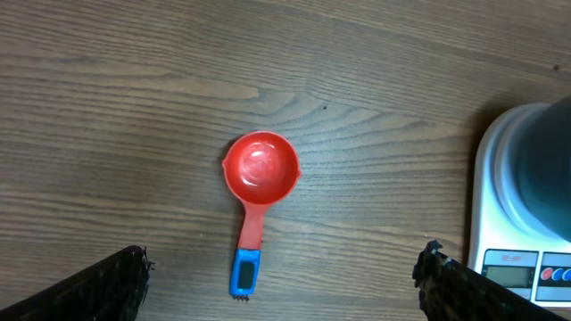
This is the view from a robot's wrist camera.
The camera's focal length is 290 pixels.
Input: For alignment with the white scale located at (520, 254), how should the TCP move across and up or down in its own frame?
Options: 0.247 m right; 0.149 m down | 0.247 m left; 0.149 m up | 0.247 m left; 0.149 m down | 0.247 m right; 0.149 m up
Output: 0.247 m right; 0.149 m down
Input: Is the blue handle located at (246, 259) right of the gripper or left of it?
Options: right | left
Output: left
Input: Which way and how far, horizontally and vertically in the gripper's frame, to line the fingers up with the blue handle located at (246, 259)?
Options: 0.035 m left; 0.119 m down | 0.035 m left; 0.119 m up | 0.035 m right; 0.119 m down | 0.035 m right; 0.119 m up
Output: 0.035 m left; 0.119 m down
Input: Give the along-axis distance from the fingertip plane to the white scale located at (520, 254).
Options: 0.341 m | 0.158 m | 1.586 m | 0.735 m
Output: 0.158 m
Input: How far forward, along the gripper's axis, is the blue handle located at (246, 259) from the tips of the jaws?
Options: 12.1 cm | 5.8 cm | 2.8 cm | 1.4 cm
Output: 12.1 cm
